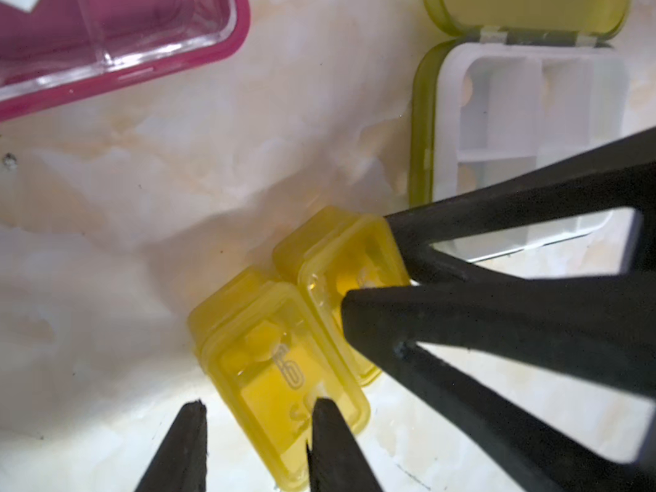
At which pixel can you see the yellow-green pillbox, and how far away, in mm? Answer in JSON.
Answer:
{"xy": [522, 139], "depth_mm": 152}

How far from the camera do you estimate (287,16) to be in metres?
0.11

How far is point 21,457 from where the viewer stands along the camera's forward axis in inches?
3.80

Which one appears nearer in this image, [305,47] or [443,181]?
[305,47]

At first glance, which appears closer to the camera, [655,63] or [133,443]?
[133,443]

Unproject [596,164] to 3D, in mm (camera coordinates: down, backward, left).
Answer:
(-18, -107, -60)

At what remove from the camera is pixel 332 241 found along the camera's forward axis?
0.11m

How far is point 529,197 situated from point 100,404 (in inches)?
4.71

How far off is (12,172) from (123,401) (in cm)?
6.2

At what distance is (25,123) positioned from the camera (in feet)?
0.26

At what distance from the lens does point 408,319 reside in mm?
97

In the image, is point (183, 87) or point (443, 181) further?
point (443, 181)

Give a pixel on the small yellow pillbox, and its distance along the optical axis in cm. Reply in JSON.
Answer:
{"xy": [266, 351], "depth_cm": 10.1}

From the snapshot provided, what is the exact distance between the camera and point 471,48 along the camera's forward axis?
13.3cm

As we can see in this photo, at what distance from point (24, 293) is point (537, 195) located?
12.5 centimetres

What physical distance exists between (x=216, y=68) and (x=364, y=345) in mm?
76

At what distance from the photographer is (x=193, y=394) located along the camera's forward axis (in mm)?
119

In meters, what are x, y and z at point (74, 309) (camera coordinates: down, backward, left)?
(0.015, -0.095, 0.063)

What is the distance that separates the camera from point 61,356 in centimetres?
9.6
